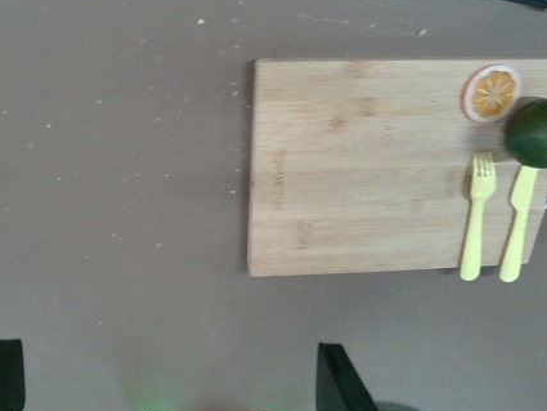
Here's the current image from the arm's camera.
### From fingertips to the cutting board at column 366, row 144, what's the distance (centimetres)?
38.5

